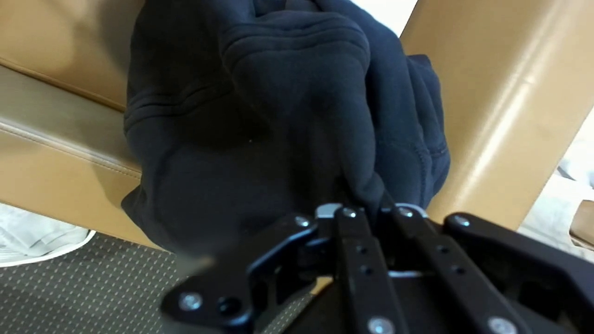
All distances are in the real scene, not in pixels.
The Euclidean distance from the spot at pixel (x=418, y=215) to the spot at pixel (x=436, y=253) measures 3.1 cm.
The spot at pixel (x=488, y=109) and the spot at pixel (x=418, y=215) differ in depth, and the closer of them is the spot at pixel (x=418, y=215).
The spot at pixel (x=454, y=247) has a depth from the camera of 10.0 cm.
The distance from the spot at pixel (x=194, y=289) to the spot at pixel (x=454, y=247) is 7.4 cm.
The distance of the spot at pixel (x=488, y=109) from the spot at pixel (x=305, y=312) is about 36.0 cm.
